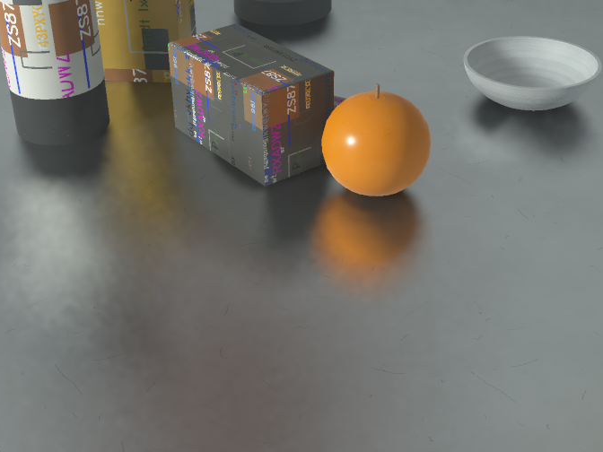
The distance separating the bowl at (531, 71) and the spot at (282, 96) is roughly 279 millimetres.
The distance separating the box at (251, 101) and the spot at (230, 162) is roughly 71 millimetres.
The distance separating the spot at (180, 89) and the spot at (196, 8) is roughly 294 millimetres.
The distance separating the spot at (88, 133) and the spot at (310, 110) is roughly 192 millimetres.
The box at (251, 101) sits 710 millimetres from the camera.
